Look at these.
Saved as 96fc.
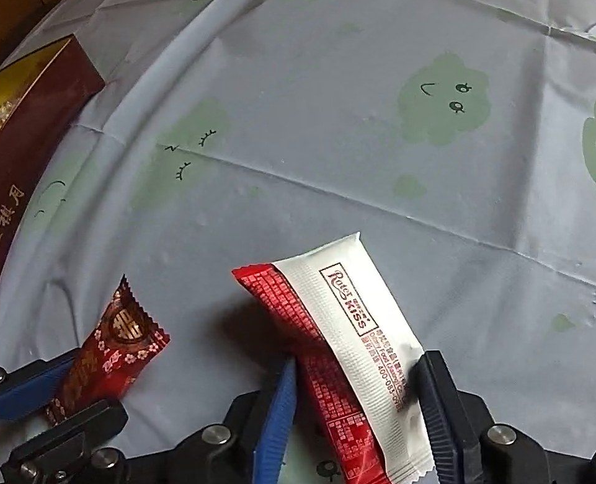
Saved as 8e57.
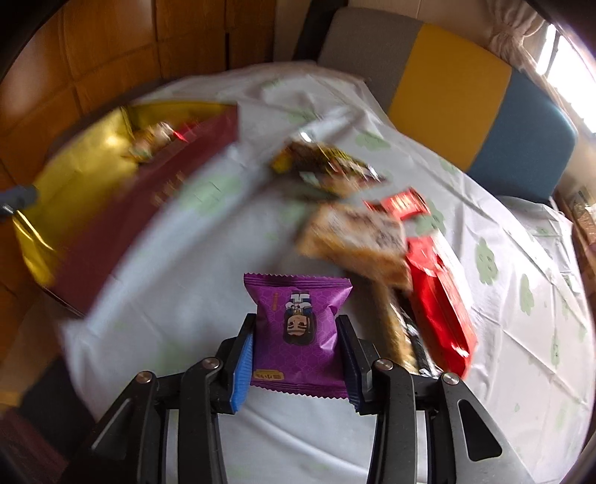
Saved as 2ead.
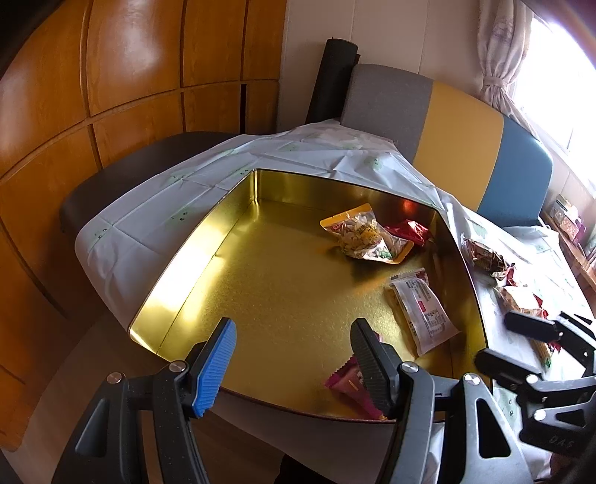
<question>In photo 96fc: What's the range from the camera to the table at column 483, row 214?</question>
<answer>Measured from the camera, the table at column 483, row 214 is 13.6 centimeters away.</answer>
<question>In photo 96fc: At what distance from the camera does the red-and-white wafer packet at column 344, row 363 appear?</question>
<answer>The distance between the lens and the red-and-white wafer packet at column 344, row 363 is 10.5 centimeters.</answer>
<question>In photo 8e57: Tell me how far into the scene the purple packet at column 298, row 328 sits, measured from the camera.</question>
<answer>The purple packet at column 298, row 328 sits 9.7 centimeters from the camera.</answer>
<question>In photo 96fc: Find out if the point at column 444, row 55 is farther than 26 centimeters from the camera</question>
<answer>Nope.</answer>
